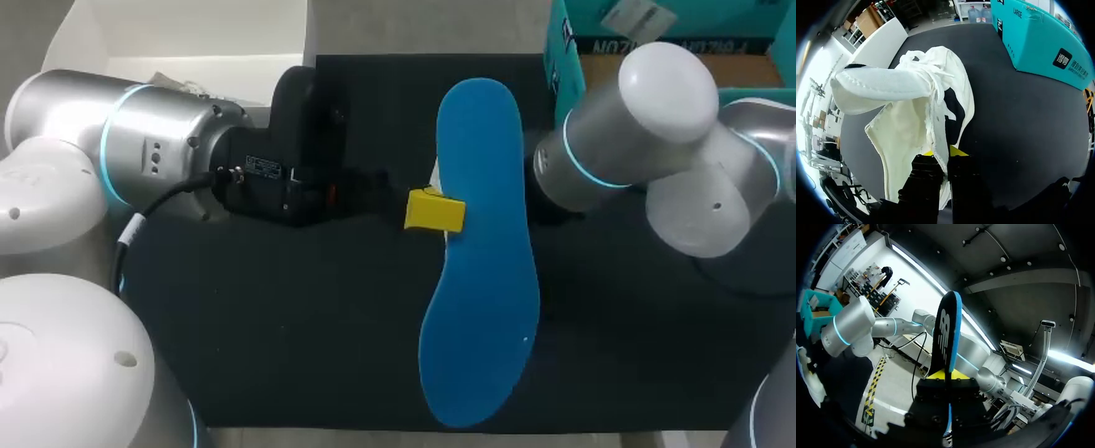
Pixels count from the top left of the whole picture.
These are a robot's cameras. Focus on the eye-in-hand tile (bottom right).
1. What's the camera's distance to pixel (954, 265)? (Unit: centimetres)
Roughly 255.4 centimetres
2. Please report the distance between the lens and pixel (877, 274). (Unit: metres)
Roughly 2.168 metres
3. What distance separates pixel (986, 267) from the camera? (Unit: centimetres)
Roughly 193.6 centimetres
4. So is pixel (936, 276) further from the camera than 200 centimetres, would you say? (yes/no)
Yes
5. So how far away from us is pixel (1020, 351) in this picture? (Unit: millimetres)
Roughly 2722 millimetres
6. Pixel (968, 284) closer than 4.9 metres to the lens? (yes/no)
Yes
